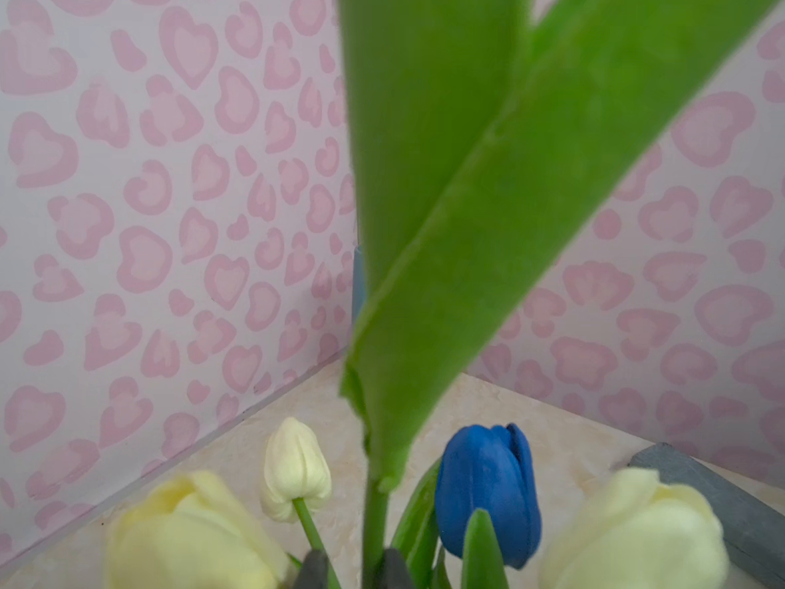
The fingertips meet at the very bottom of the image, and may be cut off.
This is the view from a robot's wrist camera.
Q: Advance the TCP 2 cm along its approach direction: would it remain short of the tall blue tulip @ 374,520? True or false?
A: False
